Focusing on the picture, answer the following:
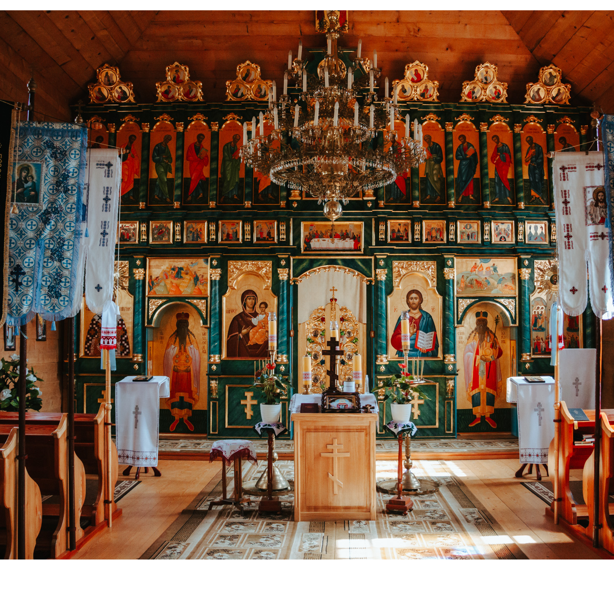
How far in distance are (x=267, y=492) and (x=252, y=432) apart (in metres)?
3.65

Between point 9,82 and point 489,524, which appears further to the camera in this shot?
point 9,82

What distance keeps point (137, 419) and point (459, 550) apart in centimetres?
450

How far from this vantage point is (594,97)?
30.4 feet

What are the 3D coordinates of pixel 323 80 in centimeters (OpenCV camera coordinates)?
(17, -232, 580)

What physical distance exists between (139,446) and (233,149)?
4.97 m

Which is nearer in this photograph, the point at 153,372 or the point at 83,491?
the point at 83,491

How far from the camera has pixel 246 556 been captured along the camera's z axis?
4559mm

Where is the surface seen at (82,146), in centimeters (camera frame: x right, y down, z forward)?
(-162, -116, 418)

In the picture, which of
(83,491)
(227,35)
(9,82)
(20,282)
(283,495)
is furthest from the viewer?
(227,35)

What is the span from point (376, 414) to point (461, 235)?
4.99 m

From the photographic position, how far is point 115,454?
5892 mm

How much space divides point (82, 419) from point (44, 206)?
2.30m

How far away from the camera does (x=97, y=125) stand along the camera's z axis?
31.7ft

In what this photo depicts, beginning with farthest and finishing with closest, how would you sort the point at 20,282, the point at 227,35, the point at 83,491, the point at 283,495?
the point at 227,35 > the point at 283,495 > the point at 83,491 > the point at 20,282

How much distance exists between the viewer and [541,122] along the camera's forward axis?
31.1 ft

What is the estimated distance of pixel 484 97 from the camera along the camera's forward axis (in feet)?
30.8

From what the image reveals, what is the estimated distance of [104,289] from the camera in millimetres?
5106

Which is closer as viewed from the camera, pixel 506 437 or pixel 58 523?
pixel 58 523

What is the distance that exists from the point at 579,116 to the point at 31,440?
9.33 m

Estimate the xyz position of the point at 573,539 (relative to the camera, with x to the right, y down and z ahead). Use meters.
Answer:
(2.21, 1.93, 4.76)

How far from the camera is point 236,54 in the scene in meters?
9.49

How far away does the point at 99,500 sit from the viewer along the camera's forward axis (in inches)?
208
